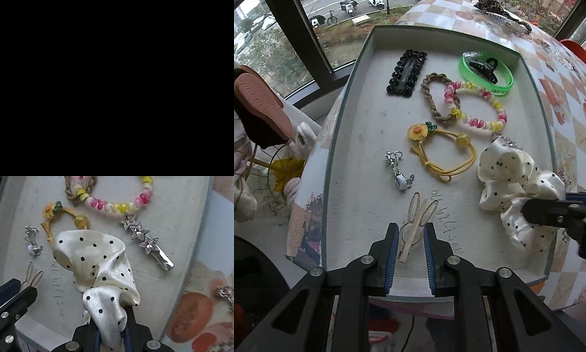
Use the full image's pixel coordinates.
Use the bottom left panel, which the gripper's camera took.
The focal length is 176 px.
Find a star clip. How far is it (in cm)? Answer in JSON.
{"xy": [145, 241], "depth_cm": 14.5}
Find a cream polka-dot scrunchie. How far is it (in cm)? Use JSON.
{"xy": [98, 267], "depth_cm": 12.0}
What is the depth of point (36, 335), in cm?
18.2
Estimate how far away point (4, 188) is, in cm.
16.5
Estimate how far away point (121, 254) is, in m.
0.122
